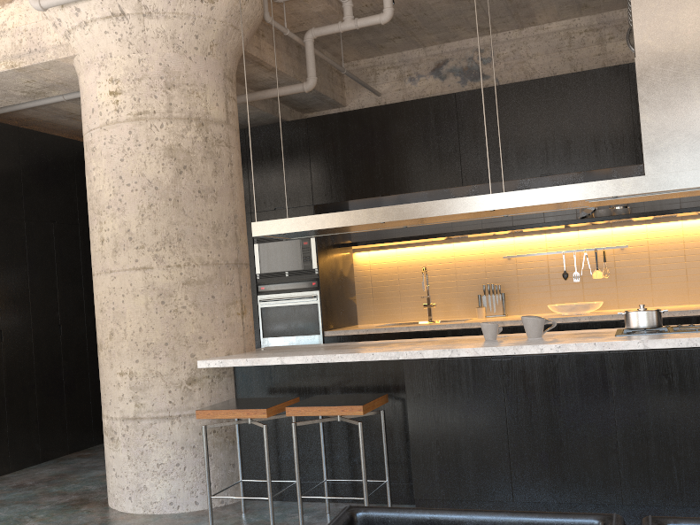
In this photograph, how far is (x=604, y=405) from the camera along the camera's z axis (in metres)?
4.02

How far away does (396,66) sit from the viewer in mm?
8367

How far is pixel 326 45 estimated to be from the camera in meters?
7.92

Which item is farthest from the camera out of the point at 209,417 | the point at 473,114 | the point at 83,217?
the point at 83,217

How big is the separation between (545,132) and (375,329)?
2328 mm

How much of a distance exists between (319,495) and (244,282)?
1.49 metres

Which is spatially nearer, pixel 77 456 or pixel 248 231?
pixel 77 456

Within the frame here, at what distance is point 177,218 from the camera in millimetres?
4985

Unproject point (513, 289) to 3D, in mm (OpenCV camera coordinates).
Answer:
(1635, 266, 7906)

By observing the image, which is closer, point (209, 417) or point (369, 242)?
point (209, 417)

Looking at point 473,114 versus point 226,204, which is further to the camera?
point 473,114

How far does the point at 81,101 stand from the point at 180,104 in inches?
30.2

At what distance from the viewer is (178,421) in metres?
4.91

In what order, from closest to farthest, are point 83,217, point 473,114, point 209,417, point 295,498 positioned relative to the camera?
point 209,417, point 295,498, point 473,114, point 83,217

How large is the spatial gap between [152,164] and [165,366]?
1.29 metres

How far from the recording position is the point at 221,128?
206 inches

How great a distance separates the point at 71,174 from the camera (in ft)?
24.9

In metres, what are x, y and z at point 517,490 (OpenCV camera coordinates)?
(0.88, 1.20, 4.17)

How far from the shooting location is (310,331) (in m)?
7.57

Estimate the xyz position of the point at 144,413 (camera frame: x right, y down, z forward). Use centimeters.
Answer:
(-130, 95, 492)

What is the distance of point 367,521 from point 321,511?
9.27 ft

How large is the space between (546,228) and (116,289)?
14.3 feet

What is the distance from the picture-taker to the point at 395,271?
8.33 metres
